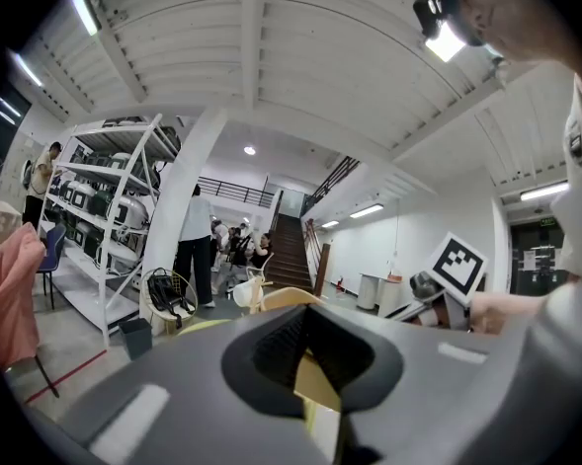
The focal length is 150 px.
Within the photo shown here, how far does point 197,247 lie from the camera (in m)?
1.550

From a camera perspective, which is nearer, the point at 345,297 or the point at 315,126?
the point at 315,126

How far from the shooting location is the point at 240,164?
6.717m

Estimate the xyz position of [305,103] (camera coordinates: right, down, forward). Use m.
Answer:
(0.148, -1.511, 1.412)

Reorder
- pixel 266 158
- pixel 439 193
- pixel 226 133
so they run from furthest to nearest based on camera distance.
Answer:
pixel 266 158
pixel 226 133
pixel 439 193

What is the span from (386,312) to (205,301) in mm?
2759

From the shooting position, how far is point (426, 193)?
2157mm

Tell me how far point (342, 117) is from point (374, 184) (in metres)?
1.498

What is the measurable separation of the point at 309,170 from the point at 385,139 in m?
5.320

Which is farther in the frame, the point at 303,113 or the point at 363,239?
the point at 363,239

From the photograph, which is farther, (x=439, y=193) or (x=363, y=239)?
(x=363, y=239)

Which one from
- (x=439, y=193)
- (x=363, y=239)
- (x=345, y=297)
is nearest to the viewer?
(x=439, y=193)

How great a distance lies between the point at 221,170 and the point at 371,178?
6.626 metres

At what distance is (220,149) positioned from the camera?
6.309 meters

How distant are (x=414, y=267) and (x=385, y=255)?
2.609 feet

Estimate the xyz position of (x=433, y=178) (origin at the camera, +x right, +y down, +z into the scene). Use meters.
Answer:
(2.415, -0.949, 1.839)

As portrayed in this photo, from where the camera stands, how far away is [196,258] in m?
1.542

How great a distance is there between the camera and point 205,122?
4.390ft

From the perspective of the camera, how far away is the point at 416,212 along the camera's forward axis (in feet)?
7.700

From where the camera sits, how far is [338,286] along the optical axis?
14.675 ft

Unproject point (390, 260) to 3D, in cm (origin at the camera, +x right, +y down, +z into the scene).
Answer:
(213.0, 59.7, 277.6)

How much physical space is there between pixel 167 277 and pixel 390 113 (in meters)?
2.802

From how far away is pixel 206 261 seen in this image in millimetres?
1584
